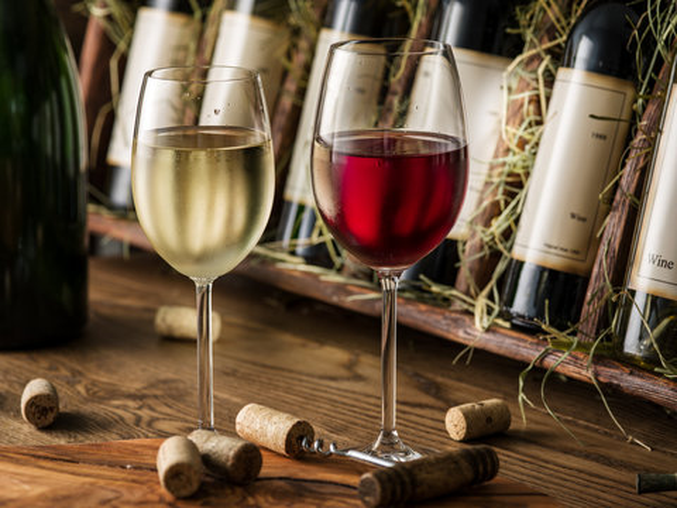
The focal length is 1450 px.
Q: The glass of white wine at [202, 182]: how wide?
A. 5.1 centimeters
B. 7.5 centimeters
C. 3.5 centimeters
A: B.
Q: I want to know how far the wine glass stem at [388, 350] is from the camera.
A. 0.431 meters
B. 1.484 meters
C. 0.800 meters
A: C.
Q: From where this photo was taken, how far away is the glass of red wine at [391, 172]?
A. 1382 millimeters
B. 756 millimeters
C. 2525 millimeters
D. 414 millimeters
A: B.
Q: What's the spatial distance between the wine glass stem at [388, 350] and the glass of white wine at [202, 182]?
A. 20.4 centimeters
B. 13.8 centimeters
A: B.
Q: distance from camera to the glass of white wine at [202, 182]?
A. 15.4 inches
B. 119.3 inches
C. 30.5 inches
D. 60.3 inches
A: C.
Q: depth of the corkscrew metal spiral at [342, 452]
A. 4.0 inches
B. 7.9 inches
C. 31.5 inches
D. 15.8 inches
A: C.
